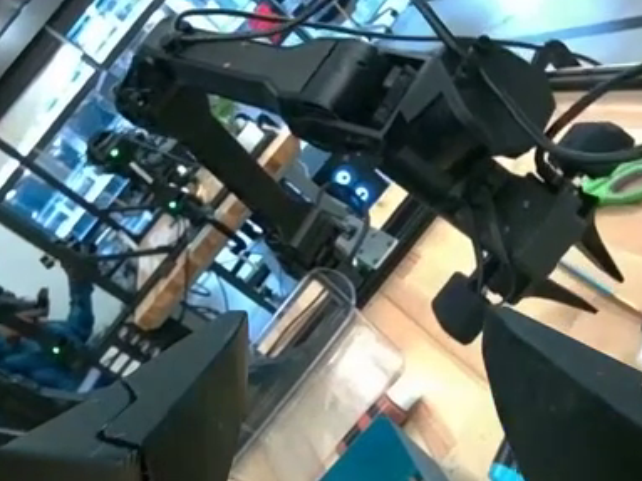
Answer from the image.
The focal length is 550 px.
Range to the surface at (x=510, y=413)? In inches, please. Reply in plain English.
The distance between the lens and the surface at (x=510, y=413) is 3.7 in.
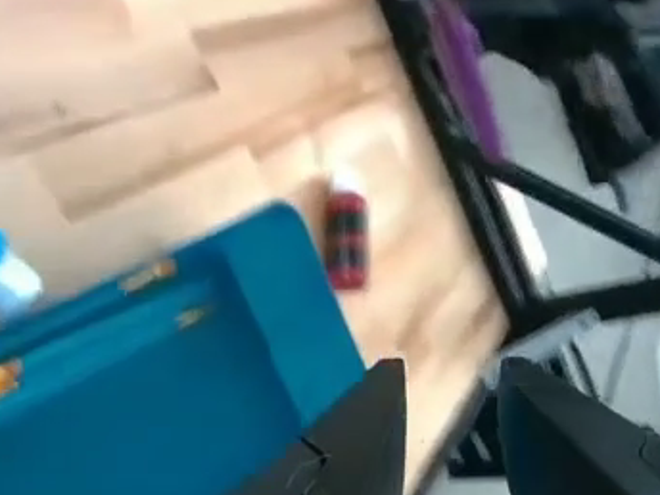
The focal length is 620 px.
Range to the surface at (x=185, y=463)? In inches, please. Reply in plain English.
The distance between the lens and the surface at (x=185, y=463) is 14.6 in.
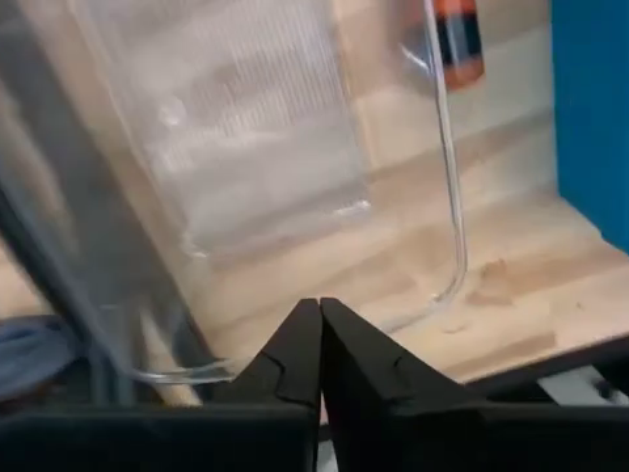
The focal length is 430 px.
Range to the surface at (x=358, y=196)? In inches, please. Reply in plain English.
The distance between the lens and the surface at (x=358, y=196) is 10.5 in.
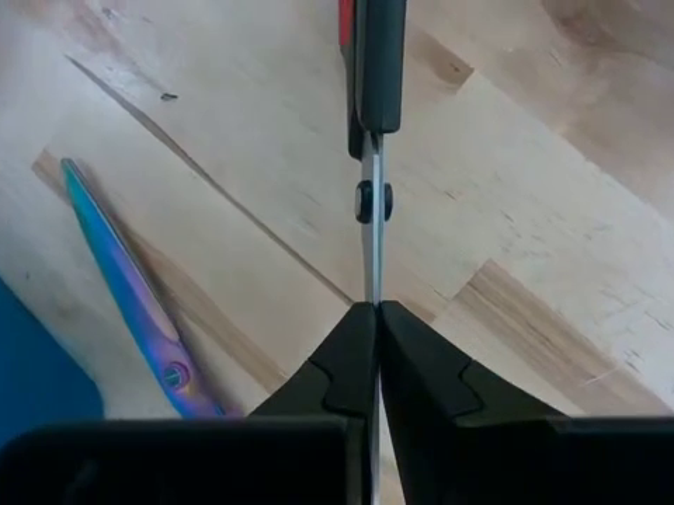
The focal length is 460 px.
Range to the surface at (x=58, y=256)? In inches, please. Reply in plain English.
The distance between the lens and the surface at (x=58, y=256) is 7.1 in.
